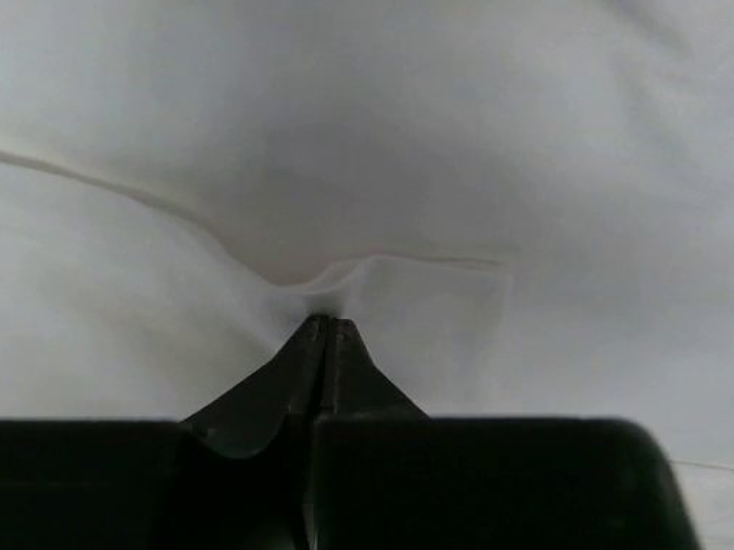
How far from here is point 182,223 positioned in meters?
0.141

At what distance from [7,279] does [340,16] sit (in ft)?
0.388

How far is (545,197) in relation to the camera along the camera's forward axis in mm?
134

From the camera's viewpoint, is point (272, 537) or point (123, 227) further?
point (123, 227)

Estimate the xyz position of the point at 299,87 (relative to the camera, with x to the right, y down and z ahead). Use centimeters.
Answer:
(-1.4, -4.0, 11.8)

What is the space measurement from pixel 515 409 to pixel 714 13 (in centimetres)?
12.1

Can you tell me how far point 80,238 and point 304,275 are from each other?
0.059 meters

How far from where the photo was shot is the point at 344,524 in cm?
3.1

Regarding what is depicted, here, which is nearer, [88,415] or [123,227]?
[123,227]

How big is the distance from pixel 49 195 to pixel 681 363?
179 millimetres

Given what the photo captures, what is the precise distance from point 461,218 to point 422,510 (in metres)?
0.111

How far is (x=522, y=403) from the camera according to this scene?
18.2 cm

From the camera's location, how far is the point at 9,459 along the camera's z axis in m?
0.033

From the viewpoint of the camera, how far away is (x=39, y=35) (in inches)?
4.42

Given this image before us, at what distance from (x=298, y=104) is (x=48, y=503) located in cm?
10.2

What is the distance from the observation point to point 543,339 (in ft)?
0.536

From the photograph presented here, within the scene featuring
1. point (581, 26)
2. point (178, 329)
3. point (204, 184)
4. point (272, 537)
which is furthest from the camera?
point (178, 329)

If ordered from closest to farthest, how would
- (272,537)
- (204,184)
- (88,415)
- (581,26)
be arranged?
1. (272,537)
2. (581,26)
3. (204,184)
4. (88,415)

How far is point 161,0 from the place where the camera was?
108 mm

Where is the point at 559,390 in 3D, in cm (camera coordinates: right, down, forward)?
(6.0, 3.6, 17.7)

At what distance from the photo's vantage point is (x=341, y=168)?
0.428ft

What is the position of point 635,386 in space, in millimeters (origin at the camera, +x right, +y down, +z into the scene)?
(82, 34, 175)

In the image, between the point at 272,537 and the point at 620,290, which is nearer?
the point at 272,537
